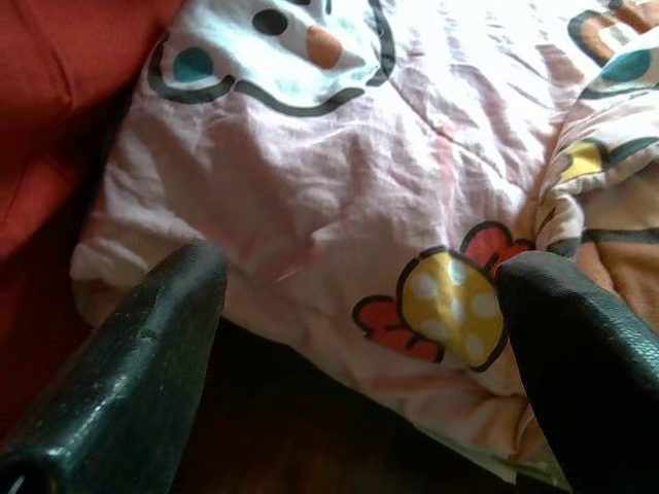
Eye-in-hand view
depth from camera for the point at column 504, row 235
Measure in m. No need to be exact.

0.23m

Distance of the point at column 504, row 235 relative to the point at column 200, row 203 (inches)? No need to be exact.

7in

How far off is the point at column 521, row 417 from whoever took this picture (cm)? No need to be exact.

22cm

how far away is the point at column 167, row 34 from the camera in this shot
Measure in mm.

271mm

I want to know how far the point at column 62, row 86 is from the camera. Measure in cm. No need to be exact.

20cm

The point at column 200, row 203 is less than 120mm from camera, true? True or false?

False

